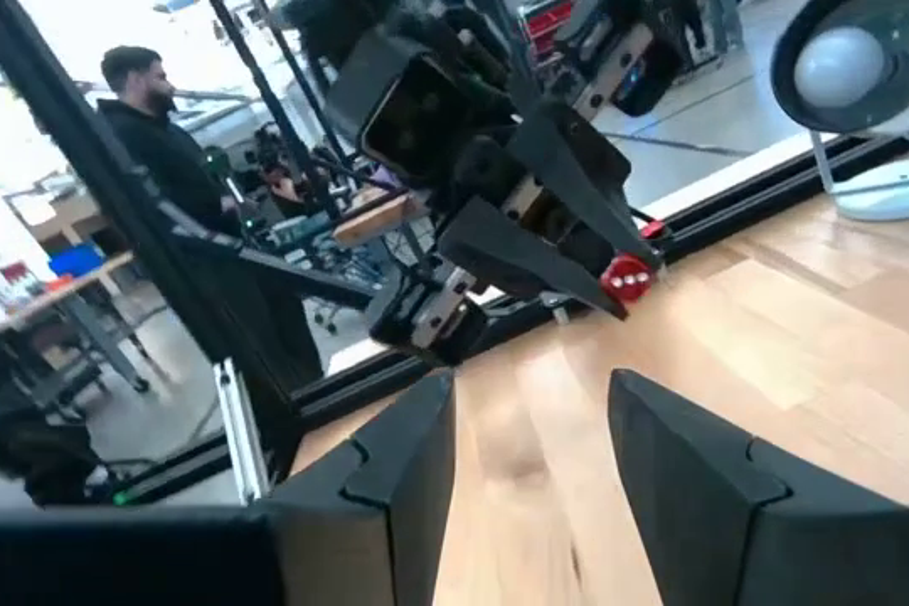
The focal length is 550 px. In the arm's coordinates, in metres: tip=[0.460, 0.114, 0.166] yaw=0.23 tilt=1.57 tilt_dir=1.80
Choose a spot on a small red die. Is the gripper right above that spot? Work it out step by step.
Small red die: at (628, 280)
Where the gripper would land: below the picture
Error right in the picture ≈ 0.032 m
Error up in the picture ≈ 0.075 m
Picture right, in the arm's axes = (cos(yaw), sin(yaw)) = (cos(0.23), sin(0.23)) = (0.974, 0.228)
Picture up, in the arm's axes = (-sin(yaw), cos(yaw)) = (-0.228, 0.974)
Move = error right · picture right + error up · picture up = 0.032 · (0.974, 0.228) + 0.075 · (-0.228, 0.974) = (0.014, 0.080) m
New position = tip + move = (0.460, 0.114) + (0.014, 0.080) = (0.474, 0.194) m
Length of the move = √(0.014² + 0.080²) = 0.081 m
Lined up (within 0.02 m)? 0.081 ≥ 0.02, so no
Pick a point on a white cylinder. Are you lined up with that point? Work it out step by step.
White cylinder: at (869, 68)
Where the gripper would land: below the picture
Error right in the picture ≈ 0.270 m
Error up in the picture ≈ 0.330 m
Picture right, in the arm's axes = (cos(yaw), sin(yaw)) = (cos(0.23), sin(0.23)) = (0.974, 0.228)
Picture up, in the arm's axes = (-sin(yaw), cos(yaw)) = (-0.228, 0.974)
Move = error right · picture right + error up · picture up = 0.270 · (0.974, 0.228) + 0.330 · (-0.228, 0.974) = (0.188, 0.383) m
New position = tip + move = (0.460, 0.114) + (0.188, 0.383) = (0.648, 0.497) m
Length of the move = √(0.188² + 0.383²) = 0.427 m
Lined up (within 0.02 m)? 0.427 ≥ 0.02, so no
